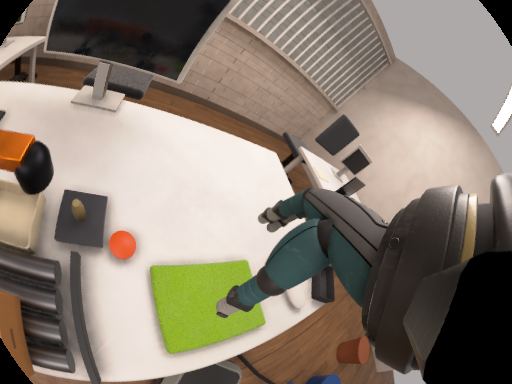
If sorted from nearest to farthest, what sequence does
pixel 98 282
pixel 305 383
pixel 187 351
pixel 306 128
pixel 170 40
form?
pixel 98 282 < pixel 187 351 < pixel 170 40 < pixel 305 383 < pixel 306 128

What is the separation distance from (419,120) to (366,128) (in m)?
1.04

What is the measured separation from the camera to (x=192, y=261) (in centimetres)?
43.3

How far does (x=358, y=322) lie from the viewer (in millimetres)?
1943

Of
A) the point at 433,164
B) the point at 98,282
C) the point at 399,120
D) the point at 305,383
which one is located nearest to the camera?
the point at 98,282

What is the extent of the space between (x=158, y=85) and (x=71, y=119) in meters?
2.12

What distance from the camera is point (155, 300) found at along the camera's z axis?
0.975 ft

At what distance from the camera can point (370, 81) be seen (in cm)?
254.9

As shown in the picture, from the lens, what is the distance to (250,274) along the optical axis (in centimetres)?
49.7

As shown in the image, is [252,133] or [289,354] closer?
[289,354]

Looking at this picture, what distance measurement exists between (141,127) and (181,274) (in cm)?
54.3

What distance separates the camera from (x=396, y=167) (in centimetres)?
220.4

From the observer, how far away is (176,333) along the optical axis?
0.27 m

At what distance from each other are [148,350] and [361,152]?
7.605ft

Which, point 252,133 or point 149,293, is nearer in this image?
point 149,293

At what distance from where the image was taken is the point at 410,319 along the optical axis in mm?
16

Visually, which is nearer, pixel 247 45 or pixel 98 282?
pixel 98 282

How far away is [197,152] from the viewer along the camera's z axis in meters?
0.68

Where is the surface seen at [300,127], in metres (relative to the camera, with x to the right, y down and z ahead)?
(0.923, -1.339, 3.439)

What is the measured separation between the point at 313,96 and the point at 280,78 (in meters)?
0.79

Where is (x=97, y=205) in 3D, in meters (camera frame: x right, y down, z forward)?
(-0.381, 0.032, 0.306)

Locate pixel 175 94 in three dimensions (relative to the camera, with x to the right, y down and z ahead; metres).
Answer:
(-1.170, -1.417, 2.126)

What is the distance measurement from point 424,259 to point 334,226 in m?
0.04
